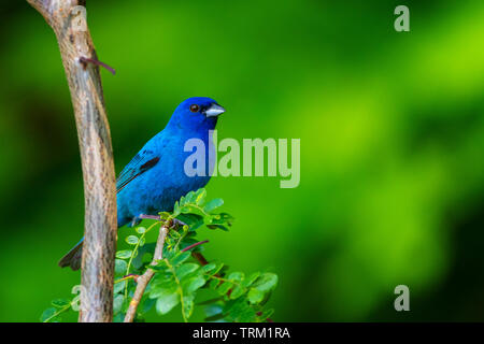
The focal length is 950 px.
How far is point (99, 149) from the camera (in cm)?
35.2
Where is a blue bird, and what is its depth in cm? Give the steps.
Location: (160, 168)
Edges: (76, 269), (216, 103)
Apparent size = sqrt((216 - 76)**2 + (269 - 103)**2) = 217 px
Physical size ~ 12.0 cm
Depth = focal length * physical size / apparent size = 950 * 12.0 / 217 = 52.5 cm
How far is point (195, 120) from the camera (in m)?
0.543
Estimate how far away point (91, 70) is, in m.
0.353
